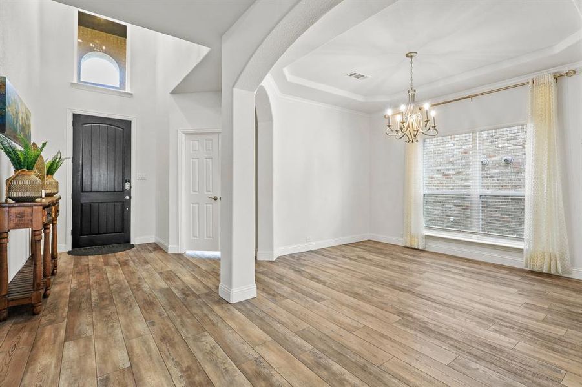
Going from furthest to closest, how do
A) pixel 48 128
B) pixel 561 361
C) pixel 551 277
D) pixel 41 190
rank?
pixel 48 128, pixel 551 277, pixel 41 190, pixel 561 361

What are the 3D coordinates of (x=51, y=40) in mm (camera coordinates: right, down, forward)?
(-4027, -2585, 4836)

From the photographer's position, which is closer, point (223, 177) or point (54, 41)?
point (223, 177)

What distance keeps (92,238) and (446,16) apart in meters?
6.19

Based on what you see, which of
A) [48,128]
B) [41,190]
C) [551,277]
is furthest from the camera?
[48,128]

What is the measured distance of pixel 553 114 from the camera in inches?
150

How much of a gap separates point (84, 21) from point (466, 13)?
6.15 m

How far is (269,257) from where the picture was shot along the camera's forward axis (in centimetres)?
457

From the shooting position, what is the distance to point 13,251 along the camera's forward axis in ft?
10.2

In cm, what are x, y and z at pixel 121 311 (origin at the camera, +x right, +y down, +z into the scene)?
(-154, 108, 261)

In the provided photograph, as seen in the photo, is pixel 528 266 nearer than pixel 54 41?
Yes

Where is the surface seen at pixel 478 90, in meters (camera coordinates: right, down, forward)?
(3.03, -1.66, 4.62)

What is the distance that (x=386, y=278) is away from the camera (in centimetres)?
368

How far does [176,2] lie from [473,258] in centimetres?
526

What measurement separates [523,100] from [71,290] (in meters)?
6.34

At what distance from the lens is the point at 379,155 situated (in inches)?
242

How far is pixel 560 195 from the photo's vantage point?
3750 mm

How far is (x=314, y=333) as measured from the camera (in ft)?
7.48

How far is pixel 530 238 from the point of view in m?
3.97

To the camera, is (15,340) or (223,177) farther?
(223,177)

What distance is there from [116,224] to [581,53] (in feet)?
24.3

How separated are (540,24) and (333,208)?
381cm

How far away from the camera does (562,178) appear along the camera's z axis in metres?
3.82
